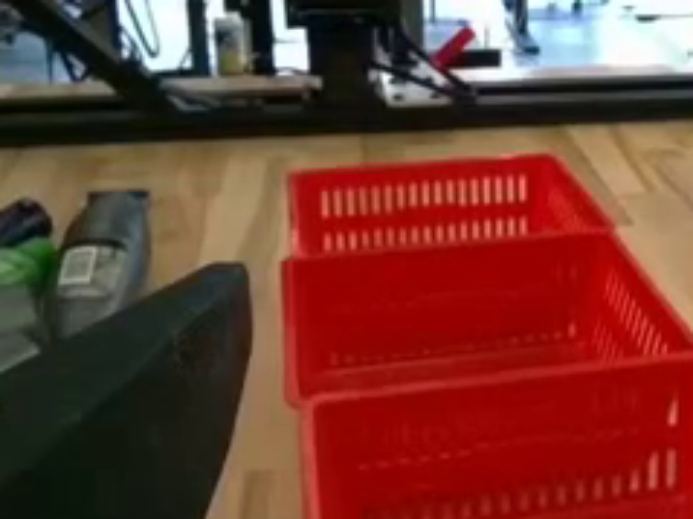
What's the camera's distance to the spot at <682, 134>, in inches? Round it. 29 in
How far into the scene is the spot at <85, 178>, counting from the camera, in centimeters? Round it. 70 cm
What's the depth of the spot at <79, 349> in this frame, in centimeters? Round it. 9 cm
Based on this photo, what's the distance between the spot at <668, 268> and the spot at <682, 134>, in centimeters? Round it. 25 cm
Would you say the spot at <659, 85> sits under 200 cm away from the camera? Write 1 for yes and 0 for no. 1
